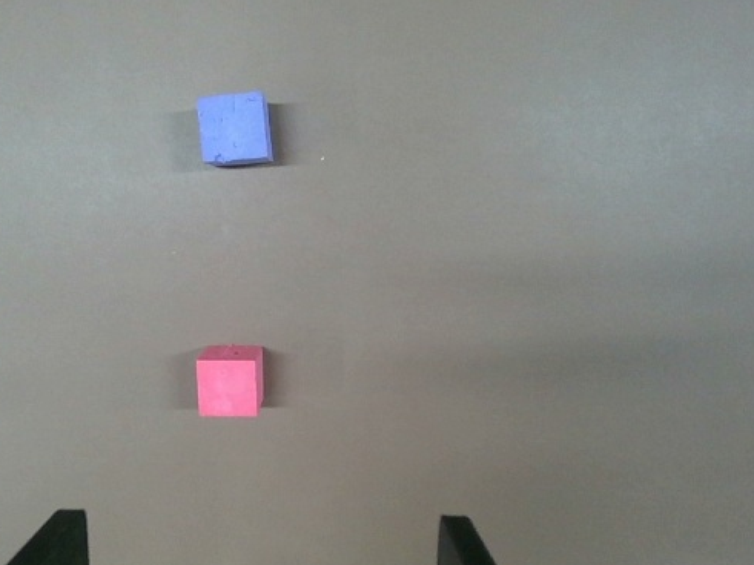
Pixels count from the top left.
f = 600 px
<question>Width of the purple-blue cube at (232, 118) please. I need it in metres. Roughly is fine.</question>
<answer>0.07 m</answer>
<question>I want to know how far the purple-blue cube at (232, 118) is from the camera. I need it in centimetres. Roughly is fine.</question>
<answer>55 cm</answer>
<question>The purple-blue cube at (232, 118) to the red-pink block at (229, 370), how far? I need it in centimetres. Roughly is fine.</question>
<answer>24 cm</answer>
